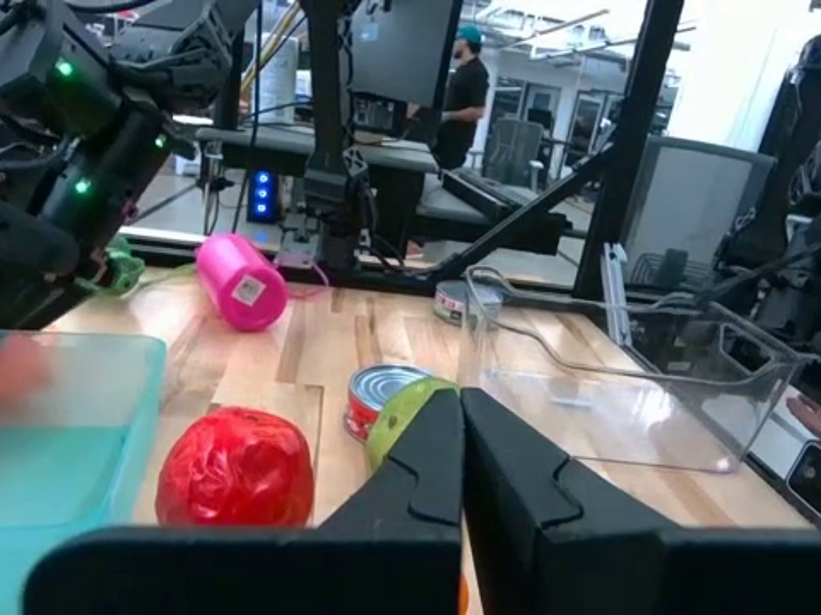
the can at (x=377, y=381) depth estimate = 0.443 m.
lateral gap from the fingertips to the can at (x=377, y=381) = 0.038 m to the left.
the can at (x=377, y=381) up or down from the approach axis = Down.
